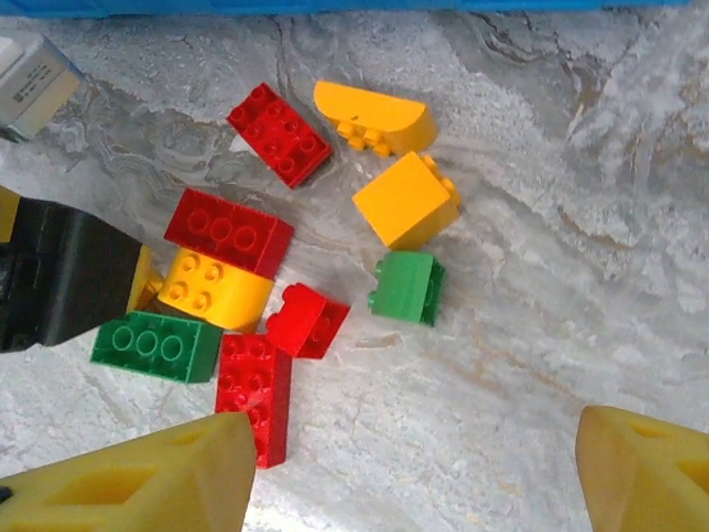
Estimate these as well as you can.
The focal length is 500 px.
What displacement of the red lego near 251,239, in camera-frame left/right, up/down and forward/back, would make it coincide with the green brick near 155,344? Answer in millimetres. Left 53 millimeters, then down 56 millimeters, then forward 3 millimeters.
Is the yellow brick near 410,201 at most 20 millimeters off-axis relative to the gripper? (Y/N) Y.
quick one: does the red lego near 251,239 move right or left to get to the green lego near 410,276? Right.
